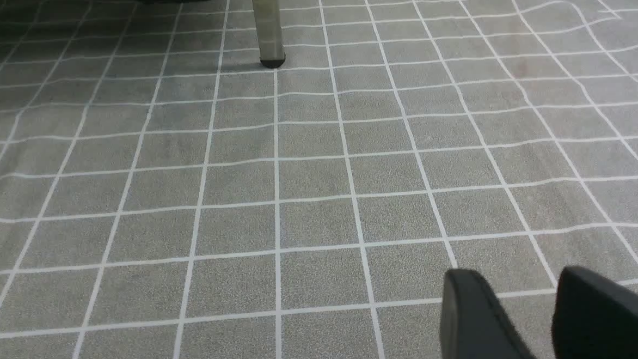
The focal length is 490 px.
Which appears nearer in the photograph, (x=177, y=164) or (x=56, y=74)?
(x=177, y=164)

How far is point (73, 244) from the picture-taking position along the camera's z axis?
0.29 meters

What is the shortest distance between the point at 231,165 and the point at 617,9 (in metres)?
0.41

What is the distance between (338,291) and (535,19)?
1.160 ft

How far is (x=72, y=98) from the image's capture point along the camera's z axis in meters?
0.40

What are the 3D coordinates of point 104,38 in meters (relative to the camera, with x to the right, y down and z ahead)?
(-0.204, -0.134, 0.476)

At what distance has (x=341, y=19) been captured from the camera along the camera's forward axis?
485 millimetres

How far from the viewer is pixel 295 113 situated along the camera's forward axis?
378 millimetres

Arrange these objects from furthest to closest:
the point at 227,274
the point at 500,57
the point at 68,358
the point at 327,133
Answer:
1. the point at 500,57
2. the point at 327,133
3. the point at 227,274
4. the point at 68,358

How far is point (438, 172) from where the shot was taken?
32.6cm

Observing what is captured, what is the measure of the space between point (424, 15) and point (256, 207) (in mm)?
287

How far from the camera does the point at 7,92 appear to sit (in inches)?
16.20

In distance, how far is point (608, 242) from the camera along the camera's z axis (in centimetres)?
28.0

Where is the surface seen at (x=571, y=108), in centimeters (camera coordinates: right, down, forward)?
(18.9, -5.3, 37.1)

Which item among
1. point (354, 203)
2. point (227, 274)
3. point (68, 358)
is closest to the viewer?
point (68, 358)

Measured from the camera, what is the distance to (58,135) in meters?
0.37

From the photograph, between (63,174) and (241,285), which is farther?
(63,174)

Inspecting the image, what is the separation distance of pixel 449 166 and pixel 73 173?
25.2 centimetres

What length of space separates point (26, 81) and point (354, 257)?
0.33 metres

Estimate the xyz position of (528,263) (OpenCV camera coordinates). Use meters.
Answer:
(0.115, 0.046, 0.270)

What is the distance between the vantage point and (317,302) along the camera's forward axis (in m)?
0.26

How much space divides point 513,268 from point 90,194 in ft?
0.86

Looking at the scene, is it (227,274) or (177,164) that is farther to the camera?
(177,164)
